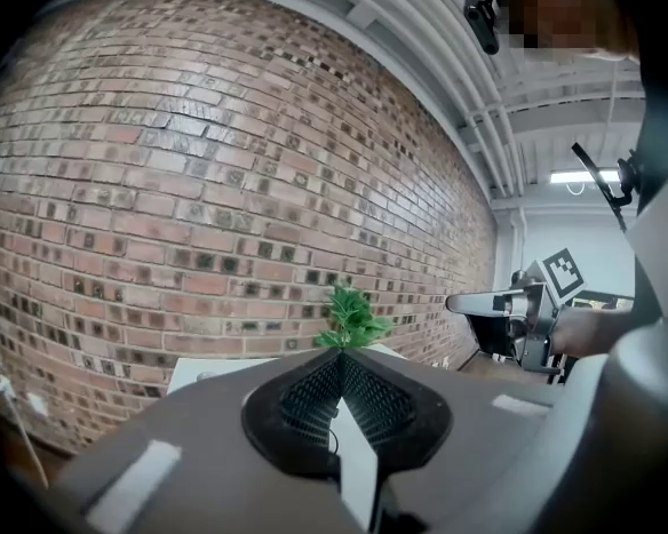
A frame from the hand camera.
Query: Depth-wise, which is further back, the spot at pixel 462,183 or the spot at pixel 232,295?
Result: The spot at pixel 462,183
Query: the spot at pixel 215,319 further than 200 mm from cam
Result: Yes
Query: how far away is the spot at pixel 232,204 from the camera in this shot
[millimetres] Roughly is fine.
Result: 426 mm
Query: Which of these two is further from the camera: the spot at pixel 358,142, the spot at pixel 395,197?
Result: The spot at pixel 395,197
